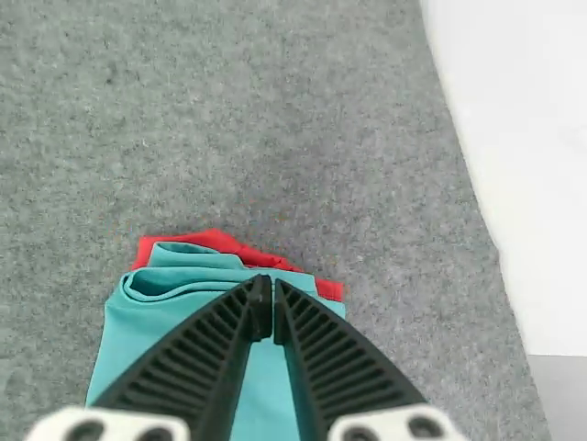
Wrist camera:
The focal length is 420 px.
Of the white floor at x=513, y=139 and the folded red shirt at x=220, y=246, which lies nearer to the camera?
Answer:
The folded red shirt
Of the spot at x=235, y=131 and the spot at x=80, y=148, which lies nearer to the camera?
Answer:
The spot at x=80, y=148
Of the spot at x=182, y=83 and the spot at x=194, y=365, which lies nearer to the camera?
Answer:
The spot at x=194, y=365
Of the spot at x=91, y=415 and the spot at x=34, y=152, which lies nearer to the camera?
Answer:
The spot at x=91, y=415
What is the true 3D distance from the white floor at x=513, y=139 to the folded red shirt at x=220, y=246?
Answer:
11.5 inches
